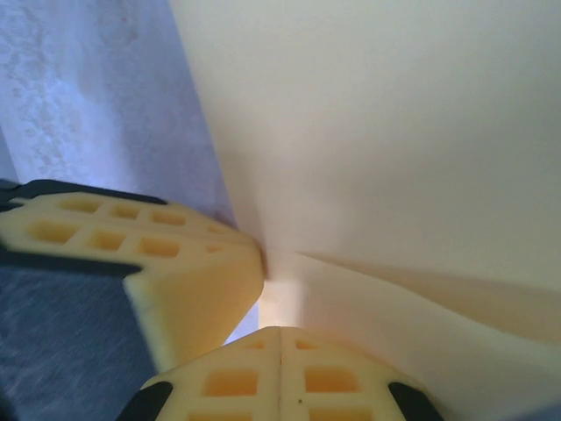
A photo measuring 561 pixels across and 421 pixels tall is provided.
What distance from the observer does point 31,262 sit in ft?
0.21

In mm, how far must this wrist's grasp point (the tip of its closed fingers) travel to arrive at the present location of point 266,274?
21

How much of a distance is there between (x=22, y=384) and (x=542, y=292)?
91mm

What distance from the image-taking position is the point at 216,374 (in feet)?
0.23

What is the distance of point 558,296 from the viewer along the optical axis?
0.05 metres

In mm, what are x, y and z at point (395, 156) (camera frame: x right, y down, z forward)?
(21, -11, 63)

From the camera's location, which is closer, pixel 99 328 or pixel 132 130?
pixel 99 328

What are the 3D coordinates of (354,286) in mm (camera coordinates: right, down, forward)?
(17, 17, 79)

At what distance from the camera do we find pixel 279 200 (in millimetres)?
90

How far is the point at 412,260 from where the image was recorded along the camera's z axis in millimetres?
67

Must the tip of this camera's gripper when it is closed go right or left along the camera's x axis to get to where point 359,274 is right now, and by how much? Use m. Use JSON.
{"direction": "right", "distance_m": 0.017}

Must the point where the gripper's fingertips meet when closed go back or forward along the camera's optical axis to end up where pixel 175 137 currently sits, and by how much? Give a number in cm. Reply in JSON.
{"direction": "forward", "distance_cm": 2.5}

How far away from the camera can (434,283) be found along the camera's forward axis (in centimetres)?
6.5

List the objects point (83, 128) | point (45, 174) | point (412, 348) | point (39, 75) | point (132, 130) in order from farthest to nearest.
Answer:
point (45, 174)
point (39, 75)
point (83, 128)
point (132, 130)
point (412, 348)

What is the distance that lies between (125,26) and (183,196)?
0.06 m

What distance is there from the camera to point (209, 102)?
0.325 ft

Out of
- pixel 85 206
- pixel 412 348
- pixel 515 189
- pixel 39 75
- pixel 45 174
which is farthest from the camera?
pixel 45 174

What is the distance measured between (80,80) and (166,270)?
14.8 centimetres

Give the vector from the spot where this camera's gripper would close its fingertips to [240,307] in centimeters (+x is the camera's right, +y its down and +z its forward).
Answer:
(-1.2, -1.0, 0.1)

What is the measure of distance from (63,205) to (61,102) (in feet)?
0.49

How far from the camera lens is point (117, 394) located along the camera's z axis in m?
0.07

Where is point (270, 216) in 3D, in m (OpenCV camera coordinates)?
(-0.003, 0.001, 0.094)

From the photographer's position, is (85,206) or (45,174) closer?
(85,206)

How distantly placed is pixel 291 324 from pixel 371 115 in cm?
6.4

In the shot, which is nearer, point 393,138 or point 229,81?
point 393,138

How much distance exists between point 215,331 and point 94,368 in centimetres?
2.8

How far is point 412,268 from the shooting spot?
6.7 centimetres
